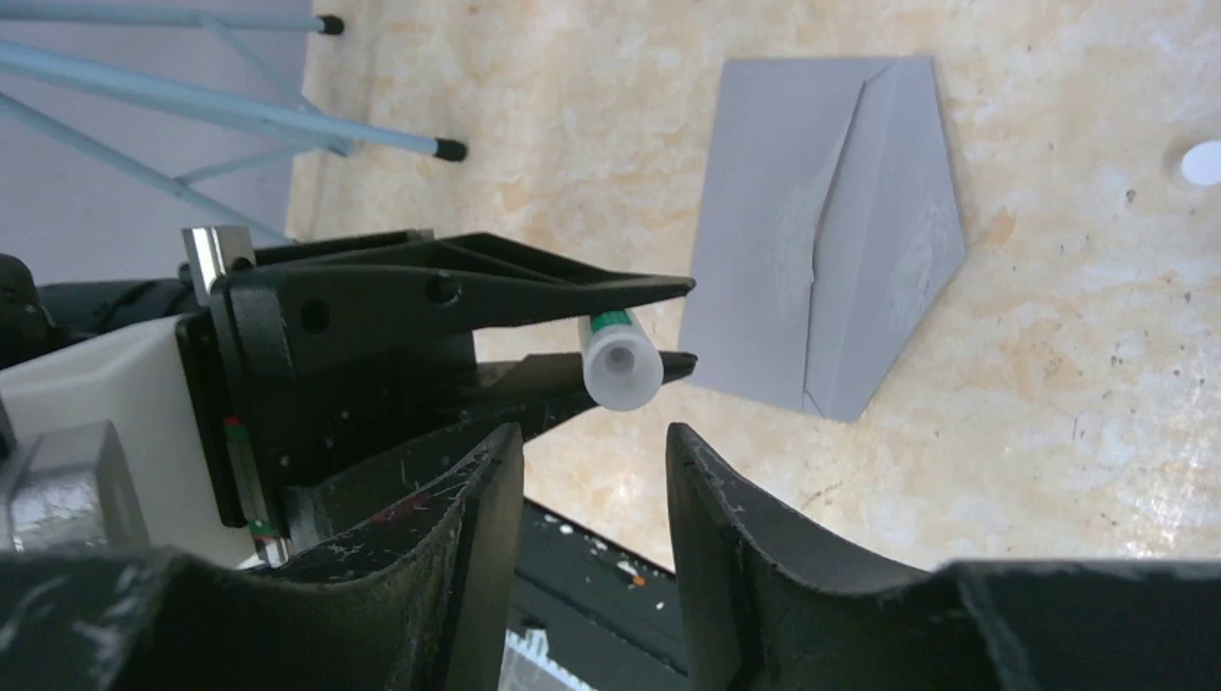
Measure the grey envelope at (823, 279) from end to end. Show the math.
Physical span ≈ 21.8 cm
Opposite edges: (803, 409), (859, 60)
Span in pixels = sqrt((859 - 803)^2 + (409 - 60)^2) = 353 px
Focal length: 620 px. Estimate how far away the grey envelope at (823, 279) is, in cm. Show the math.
Distance = focal length * physical span / span in pixels = 620 * 21.8 / 353 = 38.3 cm
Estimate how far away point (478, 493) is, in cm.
9.7
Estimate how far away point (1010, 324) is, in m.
0.341
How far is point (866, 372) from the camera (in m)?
0.379
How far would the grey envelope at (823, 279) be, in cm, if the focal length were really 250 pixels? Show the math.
Distance = focal length * physical span / span in pixels = 250 * 21.8 / 353 = 15.4 cm
